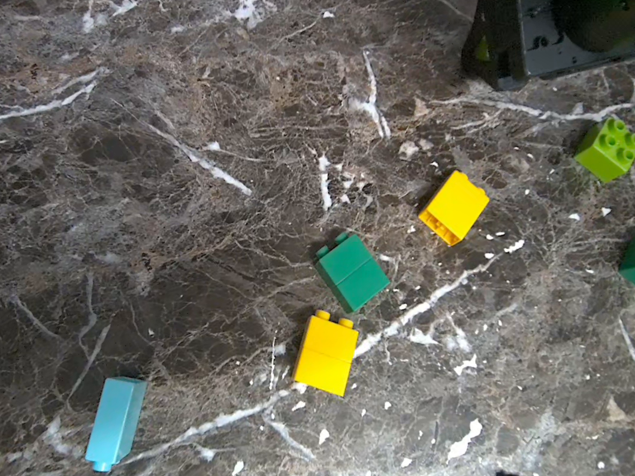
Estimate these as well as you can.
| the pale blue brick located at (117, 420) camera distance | 19.8 cm |
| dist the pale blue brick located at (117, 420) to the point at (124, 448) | 2.1 cm |
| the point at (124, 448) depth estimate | 20.8 cm |
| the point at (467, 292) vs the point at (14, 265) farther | The point at (467, 292) |
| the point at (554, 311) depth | 29.9 cm |
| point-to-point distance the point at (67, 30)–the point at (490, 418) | 38.9 cm |
